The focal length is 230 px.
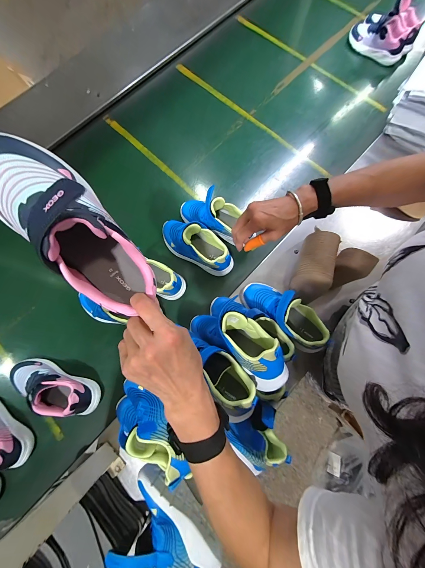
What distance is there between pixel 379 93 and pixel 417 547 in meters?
1.270

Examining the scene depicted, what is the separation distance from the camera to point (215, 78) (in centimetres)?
84.0

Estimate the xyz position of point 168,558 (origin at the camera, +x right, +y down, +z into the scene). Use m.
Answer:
(-0.077, 0.479, 0.395)

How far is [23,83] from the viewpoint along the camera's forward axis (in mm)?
1032

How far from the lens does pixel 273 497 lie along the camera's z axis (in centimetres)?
102.5

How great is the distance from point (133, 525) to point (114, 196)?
909mm

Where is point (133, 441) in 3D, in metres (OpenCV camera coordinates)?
(-0.136, 0.271, 0.389)

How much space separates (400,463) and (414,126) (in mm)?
902

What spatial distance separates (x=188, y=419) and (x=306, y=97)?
107.8 centimetres

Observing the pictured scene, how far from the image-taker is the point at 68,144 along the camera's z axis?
0.762 metres

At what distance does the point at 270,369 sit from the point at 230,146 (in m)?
0.697

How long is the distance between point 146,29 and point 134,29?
47 millimetres

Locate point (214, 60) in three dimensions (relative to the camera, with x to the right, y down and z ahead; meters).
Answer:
(0.009, -0.838, 0.847)

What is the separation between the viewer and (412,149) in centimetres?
71.5

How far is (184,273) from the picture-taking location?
645 mm

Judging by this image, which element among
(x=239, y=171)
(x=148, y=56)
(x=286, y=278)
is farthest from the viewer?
(x=148, y=56)

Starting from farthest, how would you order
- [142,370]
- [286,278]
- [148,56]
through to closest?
[148,56]
[286,278]
[142,370]

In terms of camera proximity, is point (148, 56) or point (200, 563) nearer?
point (200, 563)

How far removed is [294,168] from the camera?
0.730 metres

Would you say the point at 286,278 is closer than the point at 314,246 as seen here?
No

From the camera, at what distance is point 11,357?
1.944 feet

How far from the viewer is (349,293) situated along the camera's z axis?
0.693 metres

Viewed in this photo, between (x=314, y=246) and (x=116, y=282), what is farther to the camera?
(x=314, y=246)
